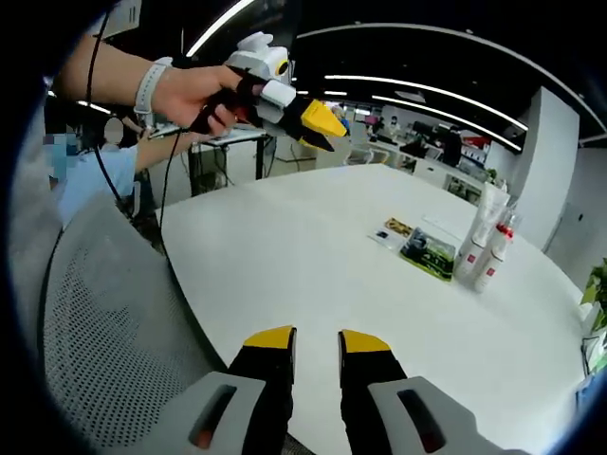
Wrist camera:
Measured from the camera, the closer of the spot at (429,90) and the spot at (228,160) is the spot at (228,160).
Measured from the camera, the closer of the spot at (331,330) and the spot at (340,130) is the spot at (340,130).
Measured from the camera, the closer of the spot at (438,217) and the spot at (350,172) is the spot at (438,217).
